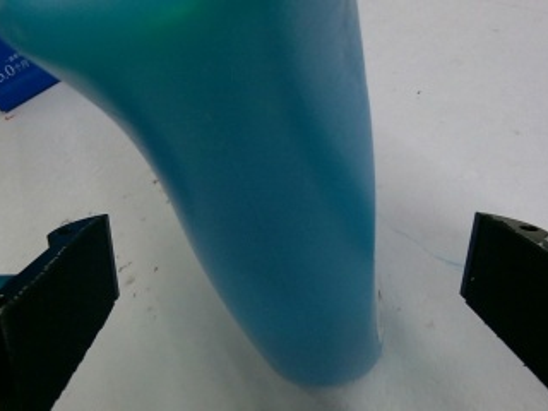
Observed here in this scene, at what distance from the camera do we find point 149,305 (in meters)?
0.18

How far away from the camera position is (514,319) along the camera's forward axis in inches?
3.23

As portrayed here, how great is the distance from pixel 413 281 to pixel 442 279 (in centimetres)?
1.1

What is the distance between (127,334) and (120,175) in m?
0.11

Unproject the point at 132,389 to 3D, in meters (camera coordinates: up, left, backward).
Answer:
(-0.079, 0.061, -0.156)

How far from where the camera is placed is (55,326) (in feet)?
0.23

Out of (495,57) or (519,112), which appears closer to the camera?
(519,112)

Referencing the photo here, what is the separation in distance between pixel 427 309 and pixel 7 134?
1.176 feet

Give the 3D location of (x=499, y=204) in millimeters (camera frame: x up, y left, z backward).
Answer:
(0, -100, -172)

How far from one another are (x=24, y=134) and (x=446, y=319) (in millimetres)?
343

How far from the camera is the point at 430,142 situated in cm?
20.2

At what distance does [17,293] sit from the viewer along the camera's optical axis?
0.06m

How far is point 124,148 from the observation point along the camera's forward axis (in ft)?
0.85

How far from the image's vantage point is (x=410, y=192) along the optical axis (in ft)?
0.61

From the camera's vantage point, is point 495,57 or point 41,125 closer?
point 495,57

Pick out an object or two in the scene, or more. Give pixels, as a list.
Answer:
- bottle (262, 172)

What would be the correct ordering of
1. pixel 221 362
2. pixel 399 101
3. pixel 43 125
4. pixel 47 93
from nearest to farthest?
1. pixel 221 362
2. pixel 399 101
3. pixel 43 125
4. pixel 47 93

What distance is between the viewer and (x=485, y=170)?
184 mm
